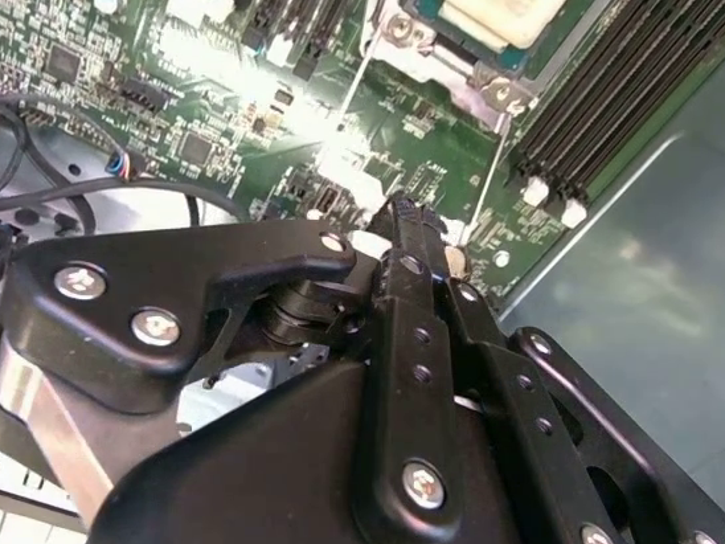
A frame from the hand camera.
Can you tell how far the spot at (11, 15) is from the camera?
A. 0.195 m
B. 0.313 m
A. 0.195 m
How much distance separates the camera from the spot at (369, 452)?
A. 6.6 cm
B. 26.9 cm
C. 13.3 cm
A. 6.6 cm
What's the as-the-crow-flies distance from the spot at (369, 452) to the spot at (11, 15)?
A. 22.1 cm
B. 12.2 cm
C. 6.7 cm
A. 22.1 cm
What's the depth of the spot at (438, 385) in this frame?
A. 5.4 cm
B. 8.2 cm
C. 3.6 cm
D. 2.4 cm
B. 8.2 cm
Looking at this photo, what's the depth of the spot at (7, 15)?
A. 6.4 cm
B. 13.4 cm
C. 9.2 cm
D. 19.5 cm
D. 19.5 cm
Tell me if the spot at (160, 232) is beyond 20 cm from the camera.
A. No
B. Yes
A. No
